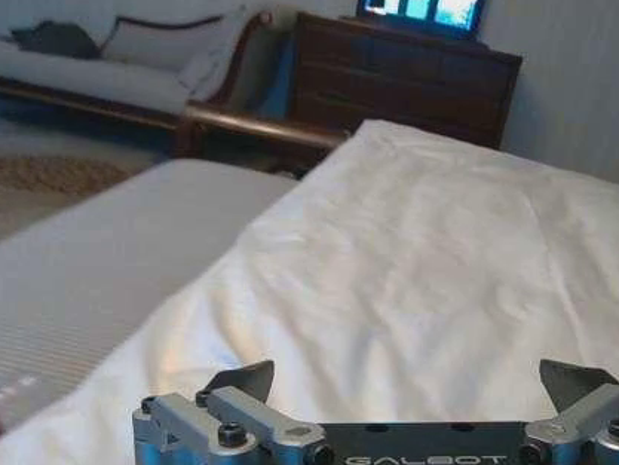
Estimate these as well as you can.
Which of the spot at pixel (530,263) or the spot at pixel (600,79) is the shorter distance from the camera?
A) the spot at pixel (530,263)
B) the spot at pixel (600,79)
A
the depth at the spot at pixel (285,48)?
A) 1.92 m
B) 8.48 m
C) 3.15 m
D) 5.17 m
C
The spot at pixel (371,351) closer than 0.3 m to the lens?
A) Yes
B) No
B
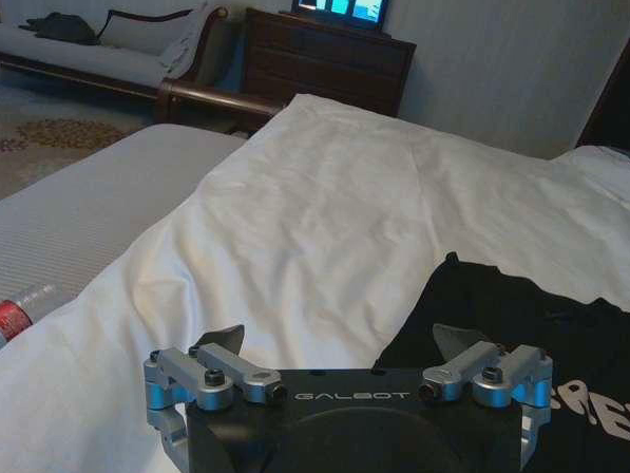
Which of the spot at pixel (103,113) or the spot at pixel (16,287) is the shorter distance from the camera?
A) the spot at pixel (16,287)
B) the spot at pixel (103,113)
A
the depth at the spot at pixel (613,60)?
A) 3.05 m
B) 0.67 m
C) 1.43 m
A
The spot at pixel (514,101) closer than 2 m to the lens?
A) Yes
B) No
B
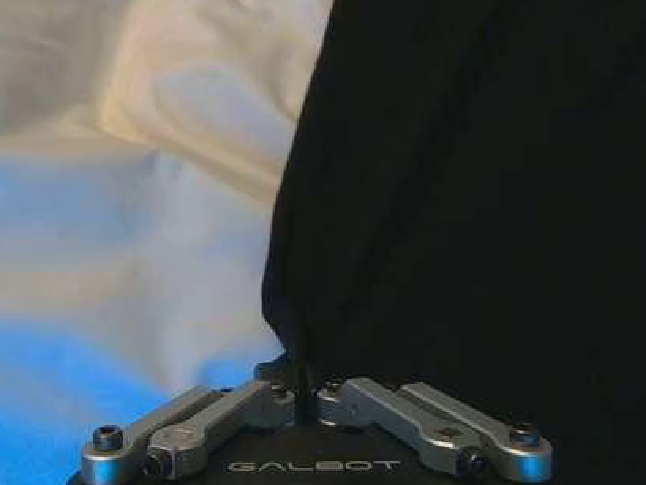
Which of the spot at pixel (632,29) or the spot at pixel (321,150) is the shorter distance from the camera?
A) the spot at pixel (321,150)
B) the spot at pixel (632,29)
A
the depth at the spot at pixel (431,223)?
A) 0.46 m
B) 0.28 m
B
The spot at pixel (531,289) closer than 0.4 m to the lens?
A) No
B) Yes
B
